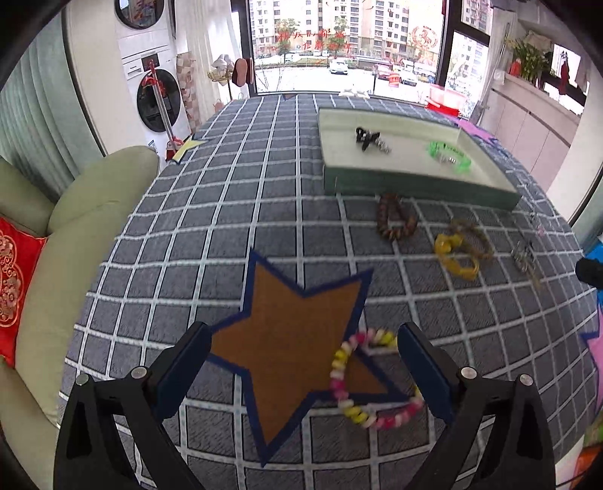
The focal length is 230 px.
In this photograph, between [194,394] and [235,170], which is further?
[235,170]

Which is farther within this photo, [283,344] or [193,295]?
[193,295]

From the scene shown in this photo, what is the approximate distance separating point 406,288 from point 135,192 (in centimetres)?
57.9

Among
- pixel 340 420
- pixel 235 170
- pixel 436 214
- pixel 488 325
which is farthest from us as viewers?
pixel 235 170

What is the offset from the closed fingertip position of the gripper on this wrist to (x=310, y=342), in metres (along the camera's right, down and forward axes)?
(0.005, 0.022, 0.021)

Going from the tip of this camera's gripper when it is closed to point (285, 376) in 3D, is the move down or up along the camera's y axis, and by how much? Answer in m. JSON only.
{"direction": "down", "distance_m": 0.042}

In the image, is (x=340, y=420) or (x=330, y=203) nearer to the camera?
(x=340, y=420)

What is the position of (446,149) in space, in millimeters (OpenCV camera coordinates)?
(236, -179, 303)

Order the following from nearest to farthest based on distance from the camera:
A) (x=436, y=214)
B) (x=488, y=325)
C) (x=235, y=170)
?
1. (x=488, y=325)
2. (x=436, y=214)
3. (x=235, y=170)

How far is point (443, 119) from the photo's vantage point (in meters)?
0.435

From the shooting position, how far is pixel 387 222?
205 mm

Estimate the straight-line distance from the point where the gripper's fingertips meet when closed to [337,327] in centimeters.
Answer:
3.8

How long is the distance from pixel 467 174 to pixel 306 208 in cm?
26.2

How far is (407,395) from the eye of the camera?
0.125 meters

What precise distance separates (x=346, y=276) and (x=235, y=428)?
139 mm

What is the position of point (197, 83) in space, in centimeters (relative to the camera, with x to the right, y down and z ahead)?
(-86.0, -140.3, 133.7)

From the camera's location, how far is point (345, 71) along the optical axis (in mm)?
1539

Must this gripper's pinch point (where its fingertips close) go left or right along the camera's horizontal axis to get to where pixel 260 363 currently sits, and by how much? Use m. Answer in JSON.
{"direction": "left", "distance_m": 0.029}

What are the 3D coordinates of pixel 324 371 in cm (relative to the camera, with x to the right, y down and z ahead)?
(1.4, 7.4, 13.9)

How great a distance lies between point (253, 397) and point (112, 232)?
0.453 m

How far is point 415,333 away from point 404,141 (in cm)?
33.8

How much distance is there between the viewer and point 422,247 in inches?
7.74

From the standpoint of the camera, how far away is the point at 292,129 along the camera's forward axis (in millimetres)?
348

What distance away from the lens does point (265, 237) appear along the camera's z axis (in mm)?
206

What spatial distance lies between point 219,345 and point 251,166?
0.224 meters

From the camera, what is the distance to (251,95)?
1722mm

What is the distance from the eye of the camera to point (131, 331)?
15.2cm
